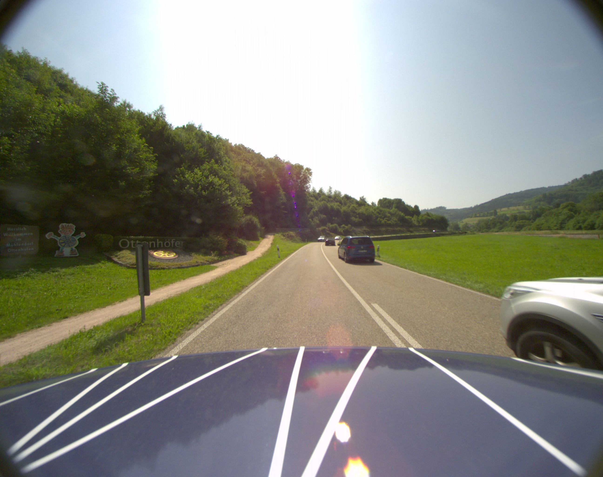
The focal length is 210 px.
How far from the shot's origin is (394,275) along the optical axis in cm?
888

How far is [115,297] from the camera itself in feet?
23.6

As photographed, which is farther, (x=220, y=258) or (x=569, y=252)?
(x=569, y=252)

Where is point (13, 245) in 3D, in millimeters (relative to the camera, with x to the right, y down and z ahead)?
(-13485, 228, 9877)

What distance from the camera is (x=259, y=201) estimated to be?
1952 inches

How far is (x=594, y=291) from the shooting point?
7.40 metres

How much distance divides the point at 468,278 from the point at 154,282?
13884mm

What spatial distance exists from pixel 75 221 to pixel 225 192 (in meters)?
11.7

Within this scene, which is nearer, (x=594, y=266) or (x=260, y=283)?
(x=260, y=283)

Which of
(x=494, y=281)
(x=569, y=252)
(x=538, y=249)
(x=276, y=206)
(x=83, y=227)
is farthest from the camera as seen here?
(x=276, y=206)

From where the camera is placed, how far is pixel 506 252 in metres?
20.7

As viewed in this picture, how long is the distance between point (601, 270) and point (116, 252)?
86.8 feet

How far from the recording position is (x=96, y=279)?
30.0ft

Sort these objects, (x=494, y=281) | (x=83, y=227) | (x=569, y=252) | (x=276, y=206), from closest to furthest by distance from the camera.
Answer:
(x=494, y=281)
(x=83, y=227)
(x=569, y=252)
(x=276, y=206)

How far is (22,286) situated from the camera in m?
7.39

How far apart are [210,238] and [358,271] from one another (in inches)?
517

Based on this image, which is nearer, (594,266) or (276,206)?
(594,266)

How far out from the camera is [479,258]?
17.7m

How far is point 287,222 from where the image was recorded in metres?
74.6

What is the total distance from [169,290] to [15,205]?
9.57 metres

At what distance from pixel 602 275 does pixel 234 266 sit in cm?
1836

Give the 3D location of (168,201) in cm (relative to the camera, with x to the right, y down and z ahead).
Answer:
(-1306, -383, 2065)

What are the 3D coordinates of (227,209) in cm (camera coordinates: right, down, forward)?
(-731, -299, 2062)
